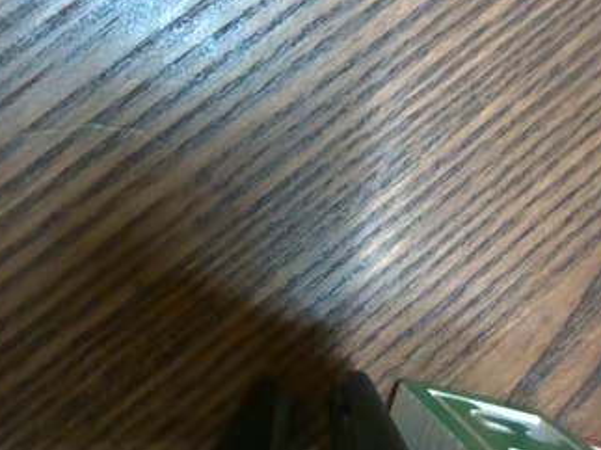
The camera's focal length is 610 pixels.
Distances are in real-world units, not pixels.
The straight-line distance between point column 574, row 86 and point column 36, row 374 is 10 cm.
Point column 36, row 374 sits 9 cm from the camera.
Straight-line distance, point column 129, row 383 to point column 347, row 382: 3 cm.
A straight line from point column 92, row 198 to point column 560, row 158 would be 8 cm long.
